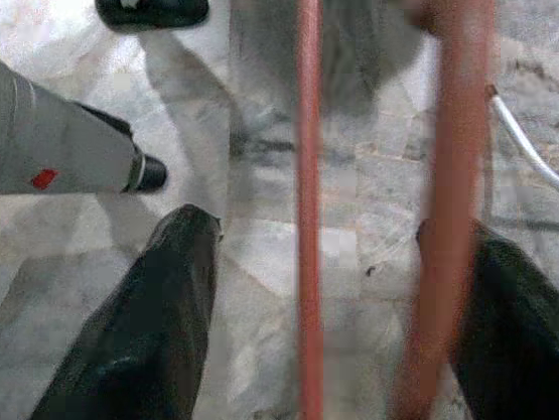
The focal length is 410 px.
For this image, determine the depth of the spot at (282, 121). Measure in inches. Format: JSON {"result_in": 30.9}
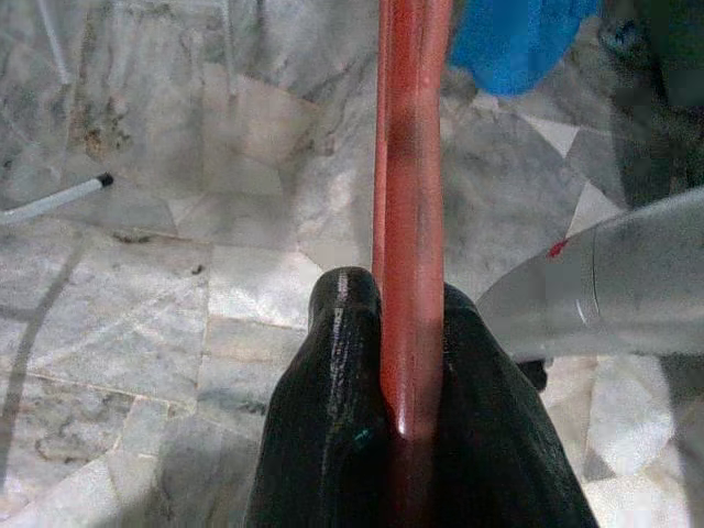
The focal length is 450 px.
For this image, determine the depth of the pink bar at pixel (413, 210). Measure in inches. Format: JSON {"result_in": 2.6}
